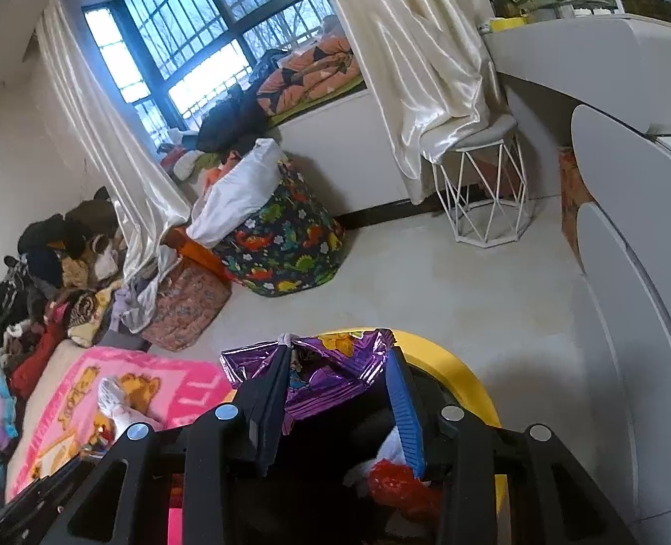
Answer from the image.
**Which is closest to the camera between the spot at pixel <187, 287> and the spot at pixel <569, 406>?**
spot at pixel <569, 406>

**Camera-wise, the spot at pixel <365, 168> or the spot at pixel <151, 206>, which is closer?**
spot at pixel <365, 168>

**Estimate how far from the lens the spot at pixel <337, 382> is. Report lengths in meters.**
0.14

